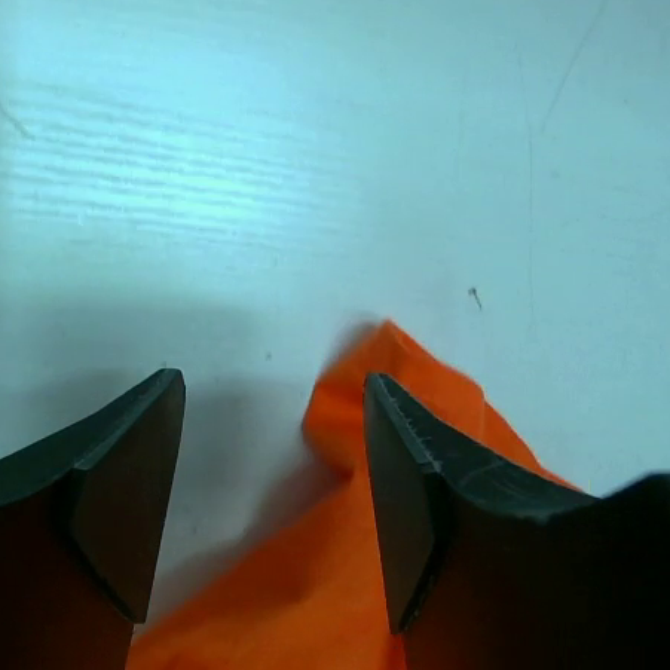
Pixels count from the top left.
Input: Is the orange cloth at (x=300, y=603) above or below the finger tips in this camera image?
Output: The orange cloth at (x=300, y=603) appears below the finger tips in the camera image.
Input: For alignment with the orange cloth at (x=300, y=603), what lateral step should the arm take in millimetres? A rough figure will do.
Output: Looks like 9mm right.
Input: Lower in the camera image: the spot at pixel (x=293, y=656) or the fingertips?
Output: In the camera image, the spot at pixel (x=293, y=656) appears lower than the fingertips.
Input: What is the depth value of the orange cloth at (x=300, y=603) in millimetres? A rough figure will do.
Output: It's roughly 207mm from the lens.
